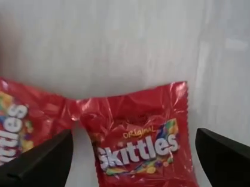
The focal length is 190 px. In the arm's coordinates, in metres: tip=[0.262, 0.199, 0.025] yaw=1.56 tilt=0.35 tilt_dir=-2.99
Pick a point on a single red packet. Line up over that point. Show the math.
Single red packet: pixel (137, 143)
Where the gripper would land: (136, 139)
Offset right in the image ~ 0.000 m
Offset up in the image ~ -0.003 m
Image right, in the arm's axes = (cos(yaw), sin(yaw)) = (cos(1.56), sin(1.56)) = (0.011, 1.000)
Image up, in the arm's axes = (-sin(yaw), cos(yaw)) = (-1.000, 0.011)
Move = offset right * image right + offset up * image up = 0.000 * (0.011, 1.000) + (-0.003) * (-1.000, 0.011) = (0.003, 0.000) m
Target = tip + move = (0.262, 0.199) + (0.003, 0.000) = (0.265, 0.199) m
Length of the move = sqrt(0.003**2 + 0.000**2) = 0.003 m
Lined up before the move (within 0.02 m)? 0.003 < 0.02, so yes
